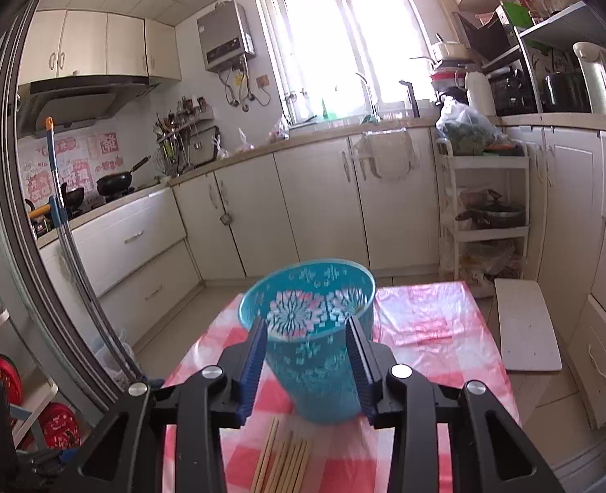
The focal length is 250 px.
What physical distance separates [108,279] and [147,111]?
62.64 inches

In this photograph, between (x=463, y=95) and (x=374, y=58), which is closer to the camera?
(x=463, y=95)

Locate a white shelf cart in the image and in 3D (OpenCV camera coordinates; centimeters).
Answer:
[489, 229], at (70.7, -7.5, 77.6)

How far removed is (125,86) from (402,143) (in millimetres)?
1653

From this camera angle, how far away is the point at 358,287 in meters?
0.26

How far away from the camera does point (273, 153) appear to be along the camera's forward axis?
1.19m

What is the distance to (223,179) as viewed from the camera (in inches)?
51.53

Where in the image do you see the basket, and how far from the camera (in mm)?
(311, 341), 176 mm

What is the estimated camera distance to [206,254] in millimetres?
1552

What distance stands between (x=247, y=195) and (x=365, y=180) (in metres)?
0.61

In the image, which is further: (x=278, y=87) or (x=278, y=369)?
(x=278, y=87)

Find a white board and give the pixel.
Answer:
[526, 324]

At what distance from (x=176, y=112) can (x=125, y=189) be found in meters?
0.83

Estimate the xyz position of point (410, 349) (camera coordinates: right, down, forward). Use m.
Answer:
(0.155, 0.146, 0.320)

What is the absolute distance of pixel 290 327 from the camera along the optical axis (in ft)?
0.92

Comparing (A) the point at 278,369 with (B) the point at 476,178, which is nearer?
(A) the point at 278,369

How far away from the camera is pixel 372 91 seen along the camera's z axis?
1424 millimetres

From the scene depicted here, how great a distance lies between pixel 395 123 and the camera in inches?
37.75

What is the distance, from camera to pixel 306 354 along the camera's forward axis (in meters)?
0.18

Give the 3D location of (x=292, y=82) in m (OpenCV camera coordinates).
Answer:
(-0.082, -1.177, 1.545)

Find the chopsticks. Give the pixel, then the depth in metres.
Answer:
(283, 473), 0.186 metres
